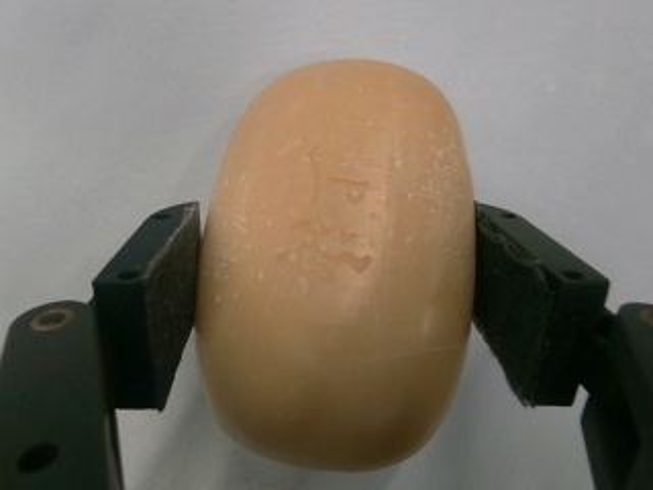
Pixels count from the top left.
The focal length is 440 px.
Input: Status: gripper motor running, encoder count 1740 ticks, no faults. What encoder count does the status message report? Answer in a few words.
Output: 1740 ticks
Input: How far is the spot at pixel [605, 450] from me, looking through this camera?
Output: 6.9 centimeters
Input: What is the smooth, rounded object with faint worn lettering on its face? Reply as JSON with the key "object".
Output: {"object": "bar of soap"}
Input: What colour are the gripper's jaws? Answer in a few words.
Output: Black
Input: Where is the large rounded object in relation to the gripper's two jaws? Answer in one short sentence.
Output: The rounded object is between the two jaws.
